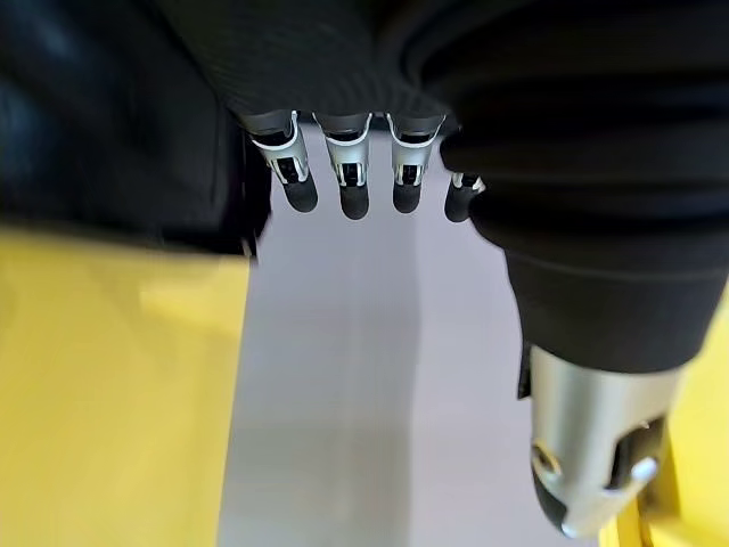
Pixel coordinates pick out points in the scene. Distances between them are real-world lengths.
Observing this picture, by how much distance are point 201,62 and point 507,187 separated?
0.073 m

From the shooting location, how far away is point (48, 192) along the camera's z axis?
0.461 ft

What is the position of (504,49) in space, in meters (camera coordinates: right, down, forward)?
(0.019, -0.035, 0.051)

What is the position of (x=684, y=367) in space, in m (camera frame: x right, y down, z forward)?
(0.057, 0.013, 0.065)

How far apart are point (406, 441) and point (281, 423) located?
0.734ft

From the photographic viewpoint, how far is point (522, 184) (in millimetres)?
62

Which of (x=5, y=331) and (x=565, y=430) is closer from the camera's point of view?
(x=565, y=430)

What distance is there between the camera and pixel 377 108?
0.083 meters

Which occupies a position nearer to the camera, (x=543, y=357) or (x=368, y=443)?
(x=543, y=357)

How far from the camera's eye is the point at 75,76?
0.137 meters

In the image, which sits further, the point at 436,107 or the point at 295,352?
the point at 295,352

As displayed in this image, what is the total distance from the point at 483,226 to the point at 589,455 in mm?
54

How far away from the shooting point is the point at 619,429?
71 millimetres

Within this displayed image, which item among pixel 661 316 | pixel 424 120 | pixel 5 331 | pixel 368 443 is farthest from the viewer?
pixel 368 443

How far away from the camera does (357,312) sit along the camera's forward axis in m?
0.677

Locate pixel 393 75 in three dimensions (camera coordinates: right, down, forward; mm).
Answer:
(4, -42, 69)

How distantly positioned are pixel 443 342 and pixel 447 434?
167 mm

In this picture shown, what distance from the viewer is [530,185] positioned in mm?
62

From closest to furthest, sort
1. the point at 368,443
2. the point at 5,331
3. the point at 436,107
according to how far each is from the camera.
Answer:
the point at 436,107
the point at 5,331
the point at 368,443

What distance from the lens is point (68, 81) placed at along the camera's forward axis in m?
0.136

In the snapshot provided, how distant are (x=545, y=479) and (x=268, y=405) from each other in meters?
0.611

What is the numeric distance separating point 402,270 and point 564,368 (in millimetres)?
635

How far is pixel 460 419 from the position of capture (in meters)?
0.660
